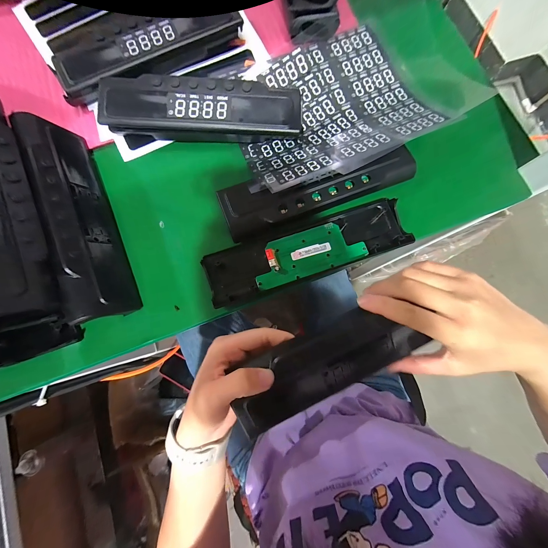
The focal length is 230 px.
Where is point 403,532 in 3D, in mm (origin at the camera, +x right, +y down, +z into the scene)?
(96, 191, 171)

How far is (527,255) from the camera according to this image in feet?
3.304

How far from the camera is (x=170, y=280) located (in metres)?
0.289

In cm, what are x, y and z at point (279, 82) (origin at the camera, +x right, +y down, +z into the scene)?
(0.8, -26.7, 32.4)

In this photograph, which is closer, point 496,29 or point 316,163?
point 316,163

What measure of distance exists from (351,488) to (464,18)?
2.063 m

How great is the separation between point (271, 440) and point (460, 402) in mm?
956

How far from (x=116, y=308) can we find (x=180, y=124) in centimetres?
22.9

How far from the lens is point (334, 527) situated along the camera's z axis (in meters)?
0.190

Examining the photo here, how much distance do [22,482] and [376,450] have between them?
0.938m

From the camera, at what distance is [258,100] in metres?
0.290

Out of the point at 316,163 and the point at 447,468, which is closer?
the point at 447,468

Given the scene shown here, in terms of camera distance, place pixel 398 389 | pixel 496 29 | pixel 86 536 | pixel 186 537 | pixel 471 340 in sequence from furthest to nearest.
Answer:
pixel 496 29 → pixel 86 536 → pixel 398 389 → pixel 186 537 → pixel 471 340

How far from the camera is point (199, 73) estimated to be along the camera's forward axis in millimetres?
327

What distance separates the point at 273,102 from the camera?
0.290m

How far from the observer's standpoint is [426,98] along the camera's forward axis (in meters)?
0.320

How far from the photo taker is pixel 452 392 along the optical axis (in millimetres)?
936

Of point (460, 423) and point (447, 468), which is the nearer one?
point (447, 468)

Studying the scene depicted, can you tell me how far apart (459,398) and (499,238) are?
733 millimetres

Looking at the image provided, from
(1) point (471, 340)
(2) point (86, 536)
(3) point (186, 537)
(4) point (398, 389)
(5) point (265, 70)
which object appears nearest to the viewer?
(1) point (471, 340)

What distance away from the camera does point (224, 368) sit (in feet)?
0.666

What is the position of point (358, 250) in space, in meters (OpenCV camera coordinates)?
(0.103, -0.029, 0.282)

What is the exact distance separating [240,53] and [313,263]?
0.330 metres
